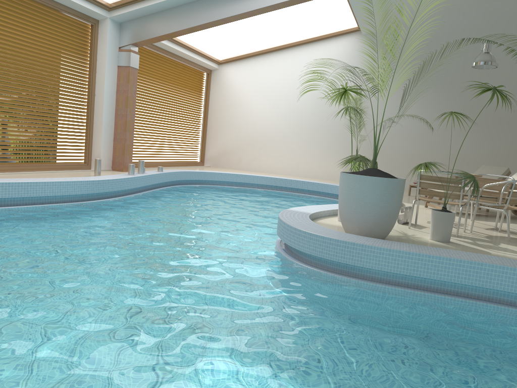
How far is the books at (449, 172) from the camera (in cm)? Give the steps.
Opposite edges: (438, 172), (459, 170)
Physical span ≈ 28.7 cm
Apparent span = √((459 - 438)² + (172 - 170)²) = 21 px
Focal length ≈ 450 px
Depth = focal length · physical span / apparent span = 450 · 28.7 / 21 = 615.0 cm
